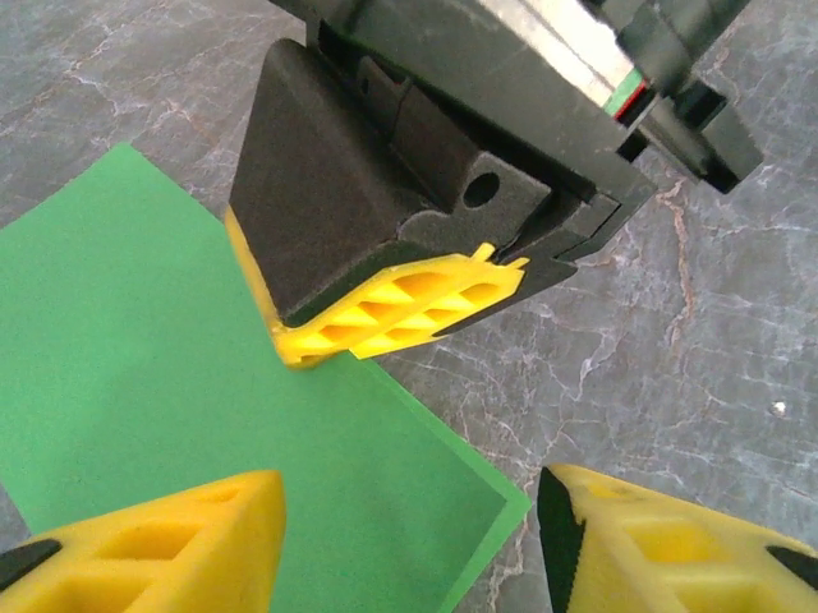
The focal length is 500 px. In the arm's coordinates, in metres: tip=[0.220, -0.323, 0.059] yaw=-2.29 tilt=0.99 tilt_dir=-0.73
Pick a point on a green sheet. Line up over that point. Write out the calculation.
Green sheet: pixel (146, 388)
Where the gripper would land: (409, 527)
Gap right in the picture ~ -0.080 m
Gap up in the picture ~ 0.040 m
Picture right, in the arm's axes = (cos(yaw), sin(yaw)) = (cos(-2.29), sin(-2.29)) = (-0.659, -0.752)
Picture up, in the arm's axes = (-sin(yaw), cos(yaw)) = (0.752, -0.659)
Move = gap right * picture right + gap up * picture up = -0.080 * (-0.659, -0.752) + 0.040 * (0.752, -0.659) = (0.083, 0.034) m
Goal = tip + move = (0.220, -0.323) + (0.083, 0.034) = (0.303, -0.289) m
Length of the move = sqrt(0.083**2 + 0.034**2) = 0.090 m
Lined up before moving (within 0.02 m)? 0.090 >= 0.02, so no
